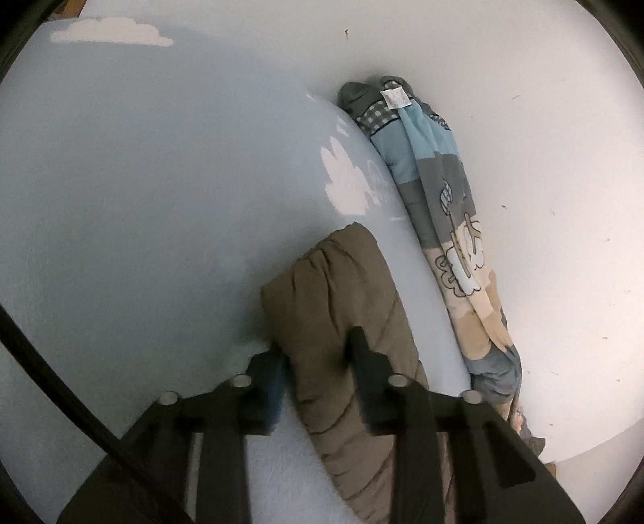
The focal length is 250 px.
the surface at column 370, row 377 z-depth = 0.08 meters
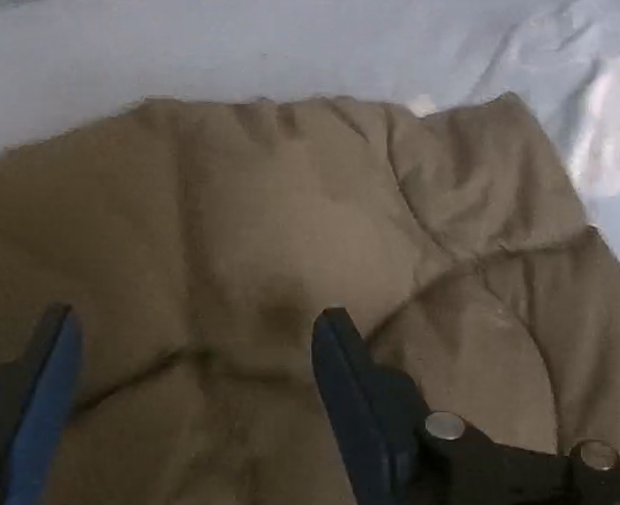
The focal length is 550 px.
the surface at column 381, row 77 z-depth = 0.34 meters
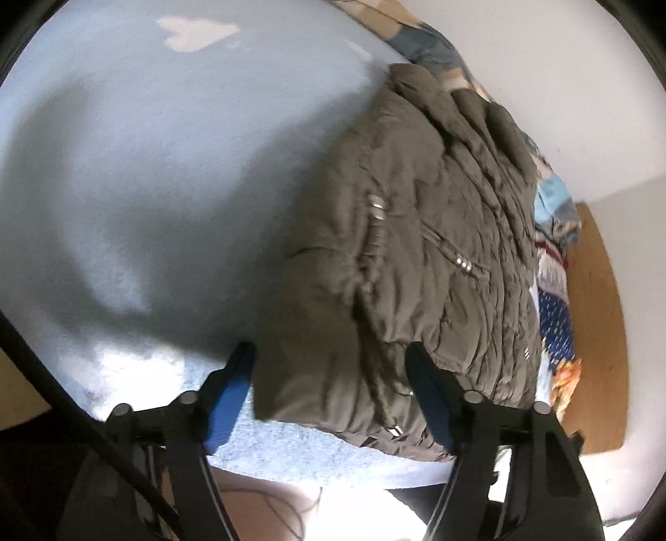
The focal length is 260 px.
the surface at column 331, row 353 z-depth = 0.08 meters
